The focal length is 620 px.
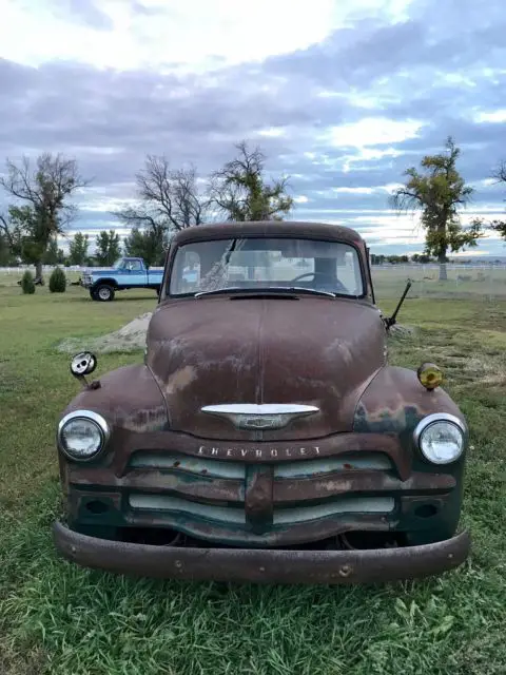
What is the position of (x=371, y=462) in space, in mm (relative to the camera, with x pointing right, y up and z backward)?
(555, -585, -2906)

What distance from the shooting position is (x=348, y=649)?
290cm

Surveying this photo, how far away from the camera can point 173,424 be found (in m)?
2.99

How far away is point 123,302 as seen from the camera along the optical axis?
1132 inches

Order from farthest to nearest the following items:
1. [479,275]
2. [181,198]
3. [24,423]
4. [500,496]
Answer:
1. [181,198]
2. [479,275]
3. [24,423]
4. [500,496]

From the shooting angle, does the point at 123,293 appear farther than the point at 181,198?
No

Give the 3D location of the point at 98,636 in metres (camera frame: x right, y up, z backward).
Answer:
(-0.74, -1.43, -2.98)

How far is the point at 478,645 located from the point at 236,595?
46.6 inches

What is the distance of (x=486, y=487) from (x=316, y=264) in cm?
208

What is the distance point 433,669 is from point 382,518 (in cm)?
68

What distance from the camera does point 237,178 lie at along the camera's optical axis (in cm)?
4722

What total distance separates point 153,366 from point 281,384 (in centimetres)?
84

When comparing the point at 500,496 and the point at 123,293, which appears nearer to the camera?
the point at 500,496

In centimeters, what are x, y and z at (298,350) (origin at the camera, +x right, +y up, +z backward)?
(23, -7, -312)

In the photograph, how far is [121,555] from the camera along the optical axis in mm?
2787

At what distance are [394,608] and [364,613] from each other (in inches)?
6.6

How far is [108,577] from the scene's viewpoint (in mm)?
3396

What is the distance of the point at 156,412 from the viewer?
9.94 ft

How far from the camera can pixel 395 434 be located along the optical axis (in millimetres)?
2912

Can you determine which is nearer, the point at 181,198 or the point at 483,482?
the point at 483,482

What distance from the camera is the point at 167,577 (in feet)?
9.14

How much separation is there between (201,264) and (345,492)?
2164 millimetres

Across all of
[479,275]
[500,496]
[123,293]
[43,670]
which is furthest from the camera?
[123,293]
